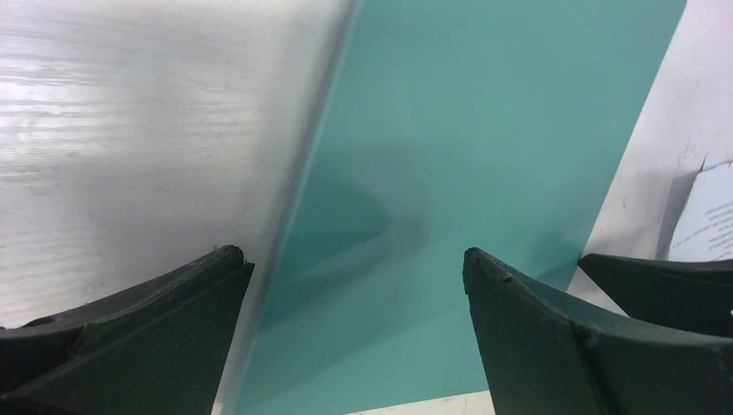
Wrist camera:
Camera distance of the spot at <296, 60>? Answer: about 14.2 cm
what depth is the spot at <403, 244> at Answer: about 19.0 cm
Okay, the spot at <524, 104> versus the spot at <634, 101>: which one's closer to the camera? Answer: the spot at <524, 104>
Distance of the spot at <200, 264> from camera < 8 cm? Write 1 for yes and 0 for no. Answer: 0
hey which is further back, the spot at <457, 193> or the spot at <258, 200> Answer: the spot at <457, 193>
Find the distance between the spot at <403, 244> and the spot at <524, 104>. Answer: about 10.4 cm
